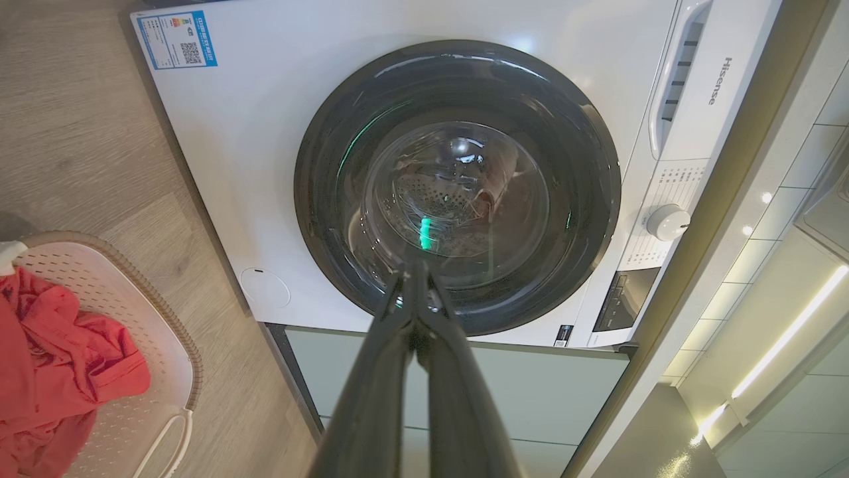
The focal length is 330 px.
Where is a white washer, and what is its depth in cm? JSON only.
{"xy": [252, 58], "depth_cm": 43.5}
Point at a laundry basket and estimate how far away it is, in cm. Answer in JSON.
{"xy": [69, 257], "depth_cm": 31.6}
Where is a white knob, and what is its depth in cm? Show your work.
Pixel: (667, 224)
Edges: (657, 237), (679, 207)
Span in the image = √((679 - 657)² + (237 - 207)²) = 37 px
True span ≈ 5.0 cm
Depth = focal length · true span / span in the image = 330 · 5.0 / 37 = 44.6 cm
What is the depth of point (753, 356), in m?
1.092
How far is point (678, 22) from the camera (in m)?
0.347
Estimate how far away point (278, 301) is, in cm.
70.0
